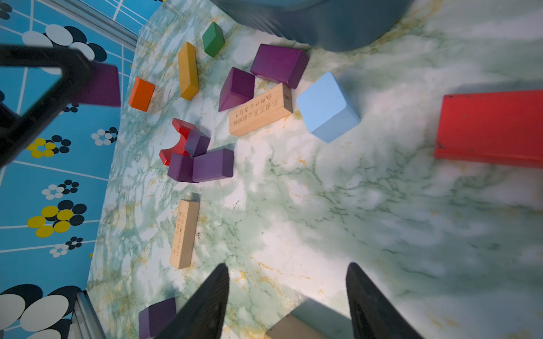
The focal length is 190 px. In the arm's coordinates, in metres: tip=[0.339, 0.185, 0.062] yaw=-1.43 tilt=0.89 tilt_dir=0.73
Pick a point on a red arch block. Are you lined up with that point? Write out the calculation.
Red arch block: pixel (181, 126)
Where the gripper would land if it went straight down: (324, 256)
Error right in the picture ≈ -0.178 m
Error up in the picture ≈ 0.131 m
Picture right, in the arm's axes = (cos(yaw), sin(yaw)) = (cos(-1.43), sin(-1.43)) = (0.140, -0.990)
Picture up, in the arm's axes = (-sin(yaw), cos(yaw)) = (0.990, 0.140)
Move = error right * picture right + error up * picture up = -0.178 * (0.140, -0.990) + 0.131 * (0.990, 0.140) = (0.105, 0.195) m
New position = tip + move = (0.339, 0.185) + (0.105, 0.195) = (0.444, 0.380) m
Length of the move = sqrt(0.105^2 + 0.195^2) = 0.221 m
Lined up (within 0.02 m)? 0.221 >= 0.02, so no
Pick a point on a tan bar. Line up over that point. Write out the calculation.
Tan bar: pixel (270, 106)
Where the gripper would land if it went straight down: (324, 256)
Error right in the picture ≈ -0.040 m
Error up in the picture ≈ 0.118 m
Picture right, in the arm's axes = (cos(yaw), sin(yaw)) = (cos(-1.43), sin(-1.43)) = (0.140, -0.990)
Picture up, in the arm's axes = (-sin(yaw), cos(yaw)) = (0.990, 0.140)
Move = error right * picture right + error up * picture up = -0.040 * (0.140, -0.990) + 0.118 * (0.990, 0.140) = (0.111, 0.056) m
New position = tip + move = (0.339, 0.185) + (0.111, 0.056) = (0.450, 0.241) m
Length of the move = sqrt(0.111^2 + 0.056^2) = 0.124 m
Lined up before moving (within 0.02 m)? 0.124 >= 0.02, so no
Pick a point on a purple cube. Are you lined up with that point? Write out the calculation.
Purple cube: pixel (280, 64)
Where the gripper would land if it went straight down: (324, 256)
Error right in the picture ≈ -0.028 m
Error up in the picture ≈ 0.153 m
Picture right, in the arm's axes = (cos(yaw), sin(yaw)) = (cos(-1.43), sin(-1.43)) = (0.140, -0.990)
Picture up, in the arm's axes = (-sin(yaw), cos(yaw)) = (0.990, 0.140)
Move = error right * picture right + error up * picture up = -0.028 * (0.140, -0.990) + 0.153 * (0.990, 0.140) = (0.148, 0.049) m
New position = tip + move = (0.339, 0.185) + (0.148, 0.049) = (0.487, 0.234) m
Length of the move = sqrt(0.148^2 + 0.049^2) = 0.156 m
Lined up (within 0.02 m)? 0.156 >= 0.02, so no
